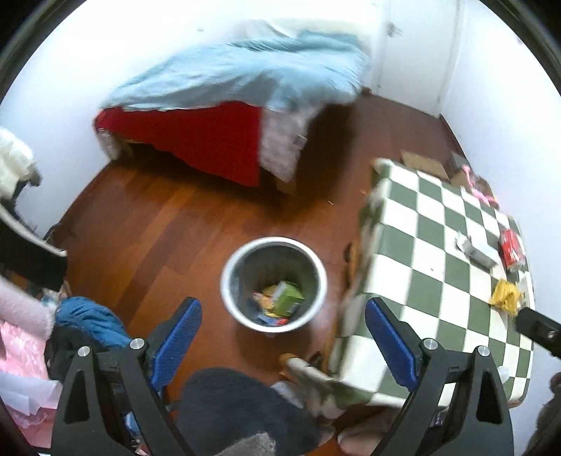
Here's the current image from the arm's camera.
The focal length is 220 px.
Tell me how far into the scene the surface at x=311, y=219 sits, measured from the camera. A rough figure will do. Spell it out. Ninety-six centimetres
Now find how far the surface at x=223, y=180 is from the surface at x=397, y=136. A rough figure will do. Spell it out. One hundred forty-one centimetres
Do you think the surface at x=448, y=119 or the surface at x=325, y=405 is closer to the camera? The surface at x=325, y=405
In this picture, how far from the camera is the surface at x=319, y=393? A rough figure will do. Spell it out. Thirty-five centimetres
